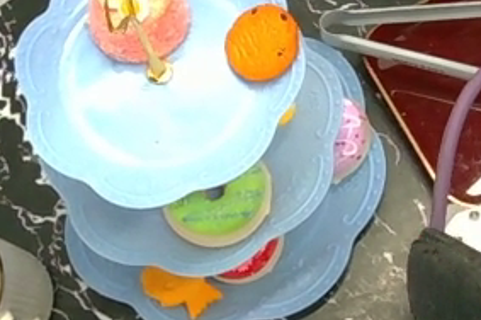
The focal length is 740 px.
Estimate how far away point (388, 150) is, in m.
0.57
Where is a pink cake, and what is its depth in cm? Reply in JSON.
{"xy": [164, 11], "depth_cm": 38.7}
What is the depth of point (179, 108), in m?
0.39
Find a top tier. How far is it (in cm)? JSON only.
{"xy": [153, 140], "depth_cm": 38.7}
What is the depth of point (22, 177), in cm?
63.5
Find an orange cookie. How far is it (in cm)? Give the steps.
Position in the image: (262, 38)
Endpoints: (228, 61), (296, 26)
Size in the image = √((296 − 228)² + (61 − 26)²) = 76 px
Physical size ≈ 4.1 cm
Depth = focal length × physical size ÷ size in the image = 740 × 4.1 ÷ 76 = 39.9 cm
